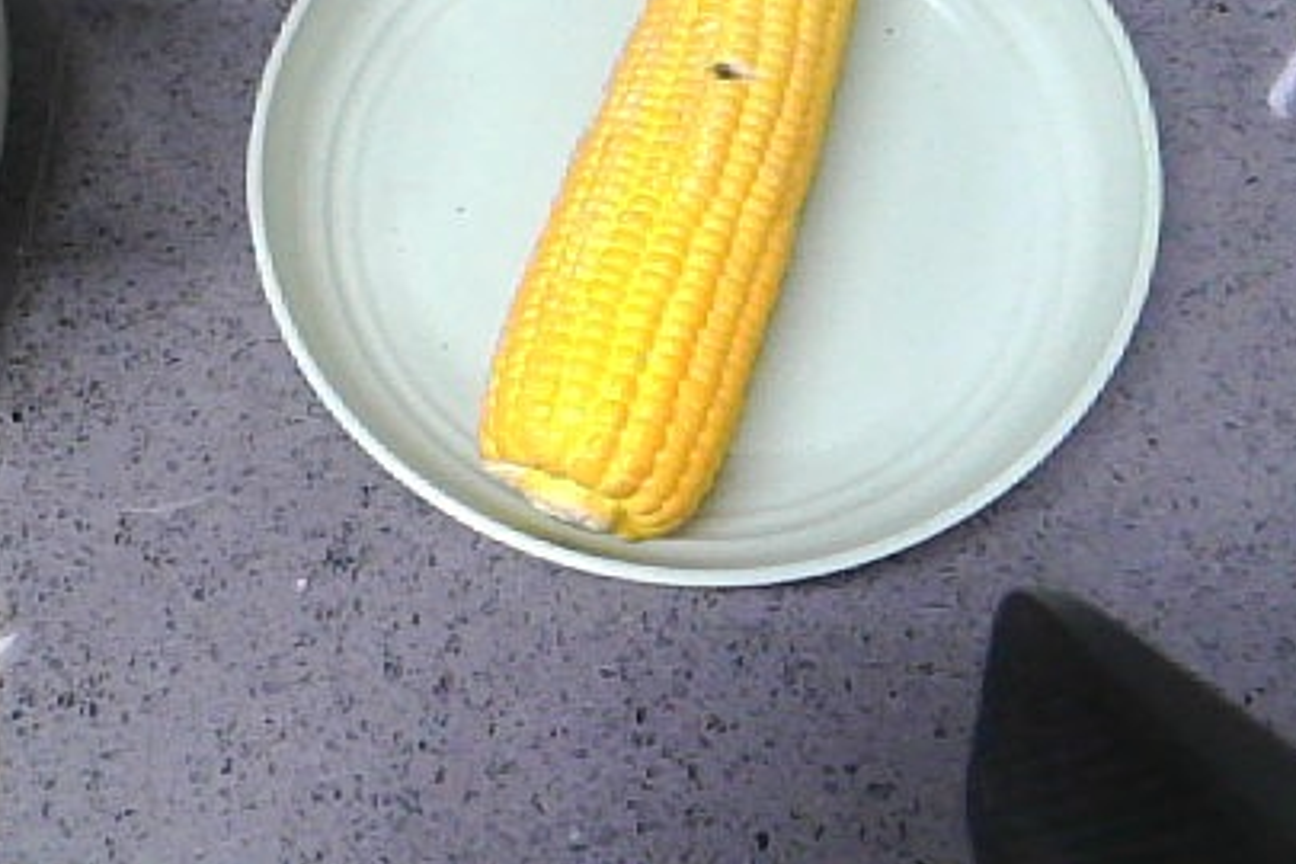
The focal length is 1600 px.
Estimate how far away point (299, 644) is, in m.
0.340
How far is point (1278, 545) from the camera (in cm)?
33.6
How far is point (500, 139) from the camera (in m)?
0.376
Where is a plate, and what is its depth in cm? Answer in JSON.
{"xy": [971, 267], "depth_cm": 35.4}
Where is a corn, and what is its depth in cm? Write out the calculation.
Pixel: (644, 299)
Endpoints: (596, 120), (806, 190)
Apparent span = sqrt((806 - 596)^2 + (190 - 120)^2) = 221 px
Real span ≈ 4.6 cm
Depth = focal length * real span / apparent span = 1600 * 4.6 / 221 = 33.3 cm
